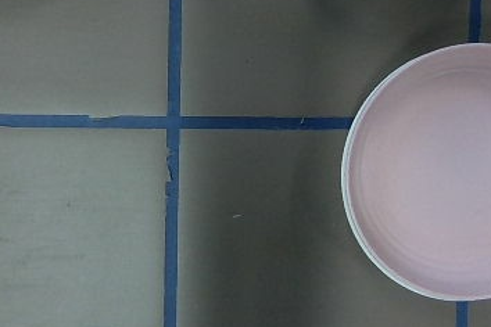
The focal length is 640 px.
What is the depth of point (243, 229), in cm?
51.8
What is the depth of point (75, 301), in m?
0.508
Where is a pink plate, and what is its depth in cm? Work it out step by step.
Pixel: (472, 182)
Edges: (456, 46), (482, 298)
Apparent size = sqrt((482 - 456)^2 + (298 - 46)^2) = 253 px
Real size: about 20.2 cm
Depth = focal length * real size / apparent size = 640 * 20.2 / 253 = 51.1 cm
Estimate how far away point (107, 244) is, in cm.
50.8
